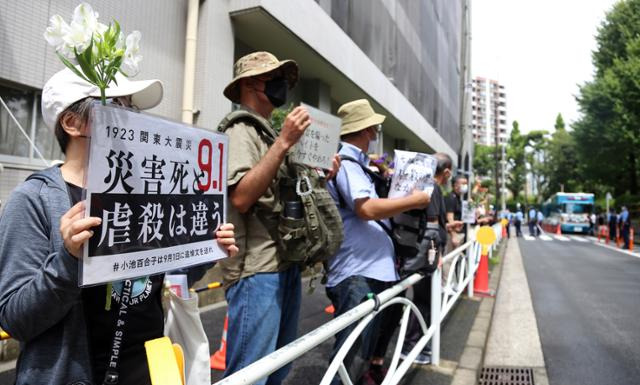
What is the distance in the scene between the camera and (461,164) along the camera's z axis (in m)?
8.69

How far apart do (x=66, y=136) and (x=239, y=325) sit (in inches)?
37.8

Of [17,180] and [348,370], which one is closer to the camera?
[348,370]

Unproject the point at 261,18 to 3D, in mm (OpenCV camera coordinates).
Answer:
(-977, -2906, 6859)

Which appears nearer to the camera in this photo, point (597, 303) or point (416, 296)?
point (416, 296)

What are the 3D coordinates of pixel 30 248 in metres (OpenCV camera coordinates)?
(-0.75, 0.15, 1.07)

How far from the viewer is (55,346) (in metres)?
1.08

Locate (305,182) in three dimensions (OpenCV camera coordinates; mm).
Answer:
(-65, -45, 1828)

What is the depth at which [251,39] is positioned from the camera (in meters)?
7.77

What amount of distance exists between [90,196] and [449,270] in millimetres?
4326

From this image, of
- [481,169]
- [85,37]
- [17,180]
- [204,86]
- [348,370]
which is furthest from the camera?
[481,169]

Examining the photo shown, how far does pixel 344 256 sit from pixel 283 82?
1.05 metres

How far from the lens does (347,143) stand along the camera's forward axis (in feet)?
8.29

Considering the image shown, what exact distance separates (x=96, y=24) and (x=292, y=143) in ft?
2.55

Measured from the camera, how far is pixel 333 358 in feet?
6.81

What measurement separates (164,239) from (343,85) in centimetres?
952

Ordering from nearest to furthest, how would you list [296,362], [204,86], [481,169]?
[296,362] → [204,86] → [481,169]

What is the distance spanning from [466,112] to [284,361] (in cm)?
919

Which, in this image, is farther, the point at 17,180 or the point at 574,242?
the point at 574,242

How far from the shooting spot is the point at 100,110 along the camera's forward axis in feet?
3.25

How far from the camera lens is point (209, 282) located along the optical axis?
5.67m

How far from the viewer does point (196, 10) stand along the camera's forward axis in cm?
623

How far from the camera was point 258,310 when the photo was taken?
170 cm
